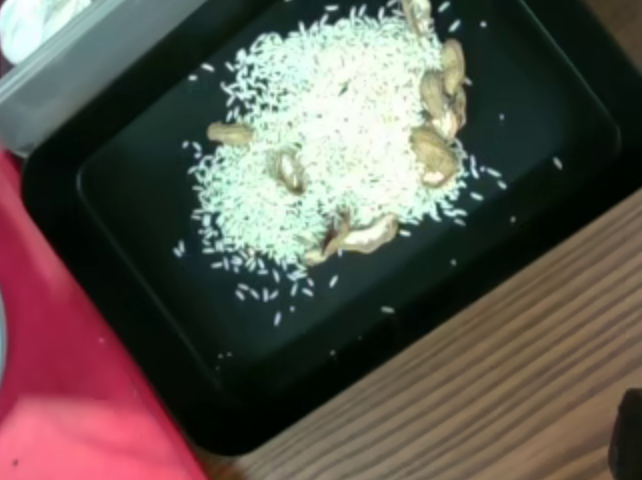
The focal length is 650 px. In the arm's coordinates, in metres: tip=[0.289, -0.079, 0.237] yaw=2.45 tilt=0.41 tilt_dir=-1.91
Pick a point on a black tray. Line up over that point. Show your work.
Black tray: at (571, 119)
Spot straight below the gripper: (371, 229)
Gap right in the picture ≈ 0.096 m
Gap up in the picture ≈ 0.057 m
Picture right, in the arm's axes = (cos(yaw), sin(yaw)) = (cos(2.45), sin(2.45)) = (-0.770, 0.638)
Picture up, in the arm's axes = (-sin(yaw), cos(yaw)) = (-0.638, -0.770)
Move = gap right · picture right + gap up · picture up = 0.096 · (-0.770, 0.638) + 0.057 · (-0.638, -0.770) = (-0.110, 0.017) m
Target = tip + move = (0.289, -0.079) + (-0.110, 0.017) = (0.179, -0.062) m
Distance to move = √((-0.110)² + 0.017²) = 0.111 m
Lined up already (within 0.02 m)? 0.111 ≥ 0.02, so no
